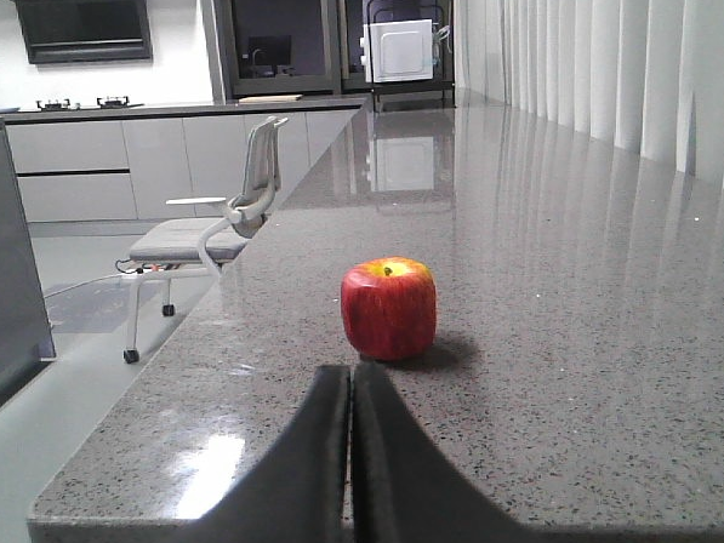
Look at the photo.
- Which one is more in the foreground, the apple at (389, 307) or point (608, 526)?
- point (608, 526)
- Which one is more in the foreground, point (199, 325) or point (551, 11)?
- point (199, 325)
- Which one is more in the foreground, point (52, 405) or point (364, 279)?
- point (364, 279)
- Which one is more in the foreground, point (338, 532) or point (410, 34)?
- point (338, 532)
- Point (199, 325) to the apple at (389, 307), how far?
- 18.8 cm
- Distance between point (551, 11) and point (338, 532) please
- 201.7 cm
